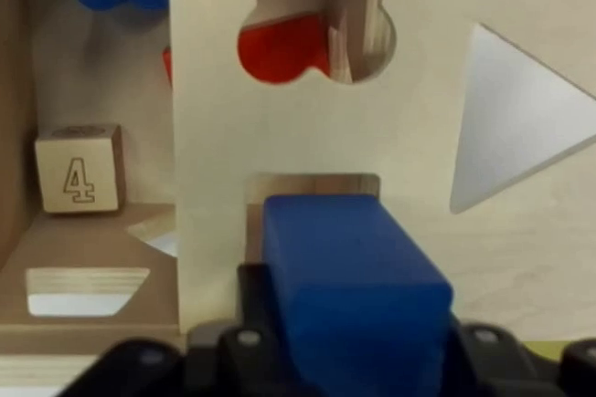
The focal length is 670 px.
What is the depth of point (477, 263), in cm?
17.7
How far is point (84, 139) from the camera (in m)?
0.269
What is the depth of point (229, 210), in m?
0.171
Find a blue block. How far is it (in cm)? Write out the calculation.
Position in the image: (357, 287)
Opposite edges: (279, 308), (450, 308)
Apparent size = 450 - 279 = 171 px
Physical size ≈ 3.2 cm
Depth = focal length · physical size / apparent size = 670 · 3.2 / 171 = 12.5 cm
